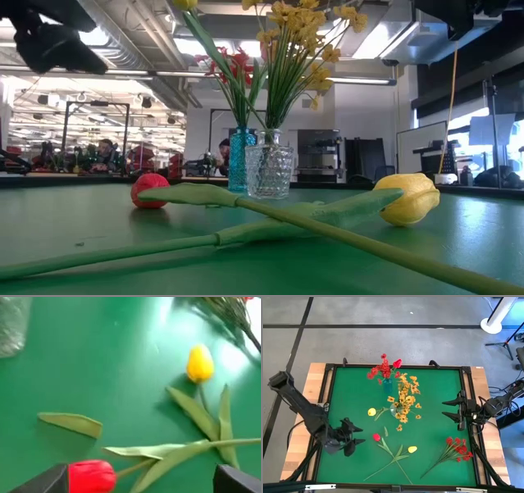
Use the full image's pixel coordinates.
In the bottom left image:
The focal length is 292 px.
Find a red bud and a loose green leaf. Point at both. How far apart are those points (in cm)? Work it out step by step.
Red bud: at (89, 480), depth ≈ 23.5 cm
Loose green leaf: at (72, 425), depth ≈ 28.0 cm
Difference in the image plane ≈ 4.8 cm
Depth difference = 28.0 − 23.5 = 4.5 cm
Total distance = √(difference in the image plane² + depth difference²) = √(4.8² + 4.5²) = 6.6 cm
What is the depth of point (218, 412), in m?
0.354
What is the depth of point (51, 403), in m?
0.295
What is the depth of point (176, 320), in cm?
44.4
